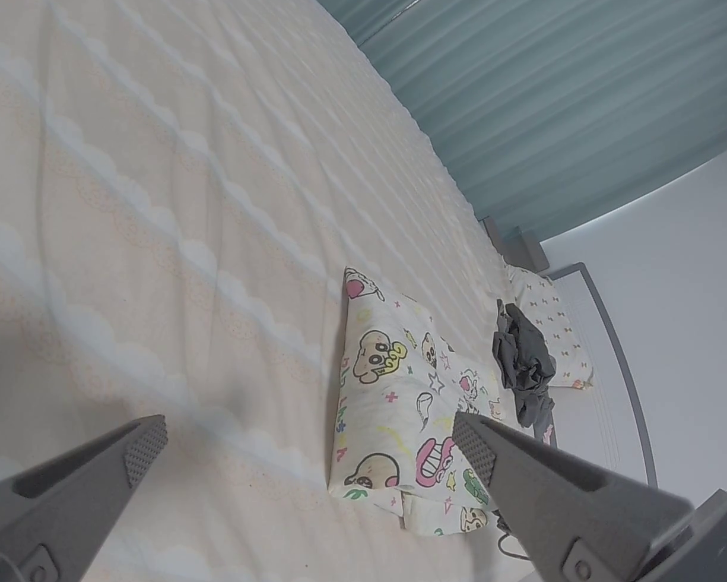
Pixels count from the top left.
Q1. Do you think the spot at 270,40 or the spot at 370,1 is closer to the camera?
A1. the spot at 270,40

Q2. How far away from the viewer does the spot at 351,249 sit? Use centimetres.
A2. 33.6 cm

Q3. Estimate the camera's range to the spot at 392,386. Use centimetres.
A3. 21.6 cm

